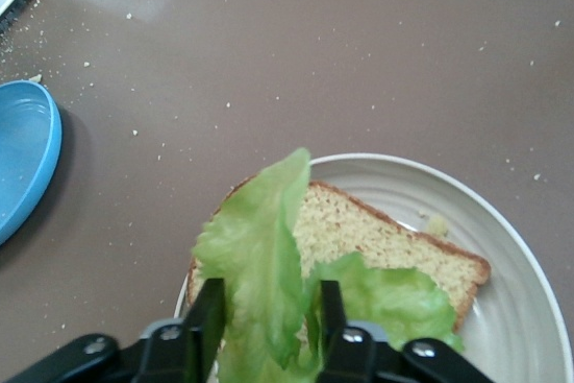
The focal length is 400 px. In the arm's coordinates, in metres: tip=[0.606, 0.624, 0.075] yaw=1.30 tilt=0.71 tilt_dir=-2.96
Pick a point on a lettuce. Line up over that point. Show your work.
Lettuce: at (259, 250)
Spot straight below the gripper: (273, 304)
Gap right in the image: about 0.005 m, ignoring height (the point only appears left of the landing spot because of the viewpoint)
Gap up in the image: about 0.014 m
Image right, in the arm's axes = (cos(yaw), sin(yaw)) = (cos(1.30), sin(1.30)) = (0.267, 0.964)
Image up, in the arm's axes = (-sin(yaw), cos(yaw)) = (-0.964, 0.267)
Move = gap right * image right + gap up * image up = 0.005 * (0.267, 0.964) + 0.014 * (-0.964, 0.267) = (-0.012, 0.009) m
Target = tip + move = (0.606, 0.624) + (-0.012, 0.009) = (0.594, 0.633) m
Distance to move = sqrt((-0.012)^2 + 0.009^2) = 0.015 m
Lined up to begin with (within 0.02 m)? 0.015 < 0.02, so yes
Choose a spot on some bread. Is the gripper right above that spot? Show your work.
Bread: at (391, 250)
Spot straight below the gripper: (273, 304)
Gap right in the image: about 0.044 m
Gap up in the image: about 0.030 m
Image right, in the arm's axes = (cos(yaw), sin(yaw)) = (cos(1.30), sin(1.30)) = (0.267, 0.964)
Image up, in the arm's axes = (-sin(yaw), cos(yaw)) = (-0.964, 0.267)
Move = gap right * image right + gap up * image up = 0.044 * (0.267, 0.964) + 0.030 * (-0.964, 0.267) = (-0.017, 0.050) m
Target = tip + move = (0.606, 0.624) + (-0.017, 0.050) = (0.589, 0.674) m
Distance to move = sqrt((-0.017)^2 + 0.050^2) = 0.053 m
Lined up (within 0.02 m)? 0.053 >= 0.02, so no
